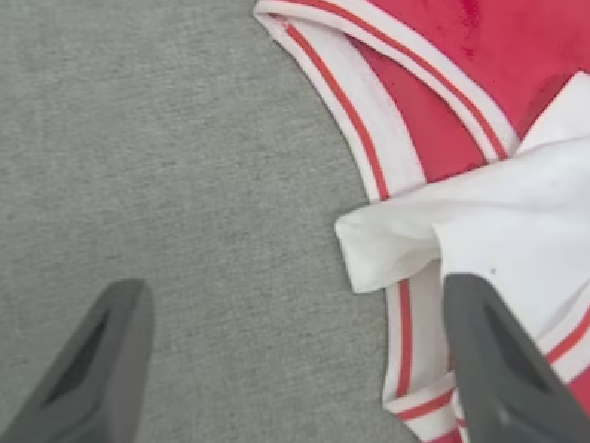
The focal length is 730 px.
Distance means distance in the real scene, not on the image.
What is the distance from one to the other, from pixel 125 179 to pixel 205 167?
29mm

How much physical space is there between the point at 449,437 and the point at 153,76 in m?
0.165

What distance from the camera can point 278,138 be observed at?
267mm

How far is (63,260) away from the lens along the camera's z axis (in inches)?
9.90

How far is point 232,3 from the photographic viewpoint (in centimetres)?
28.5

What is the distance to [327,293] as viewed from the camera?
254 mm

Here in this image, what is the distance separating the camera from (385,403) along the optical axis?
0.805 ft

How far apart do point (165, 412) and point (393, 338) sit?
0.079m

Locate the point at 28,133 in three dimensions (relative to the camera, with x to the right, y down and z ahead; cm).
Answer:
(-9.7, -3.2, 26.5)

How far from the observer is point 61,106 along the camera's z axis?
0.268 meters

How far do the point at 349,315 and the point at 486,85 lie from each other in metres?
0.102

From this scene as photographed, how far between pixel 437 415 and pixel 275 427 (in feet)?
0.175

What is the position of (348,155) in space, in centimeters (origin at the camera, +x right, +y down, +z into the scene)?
(1.9, -2.4, 26.7)

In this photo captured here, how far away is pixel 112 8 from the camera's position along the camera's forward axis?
28.2 cm

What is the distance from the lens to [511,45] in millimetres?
274

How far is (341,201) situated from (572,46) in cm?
10.9

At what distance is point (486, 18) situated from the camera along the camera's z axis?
27.3 centimetres

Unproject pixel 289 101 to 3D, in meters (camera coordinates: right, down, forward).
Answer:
(-0.002, -0.045, 0.272)
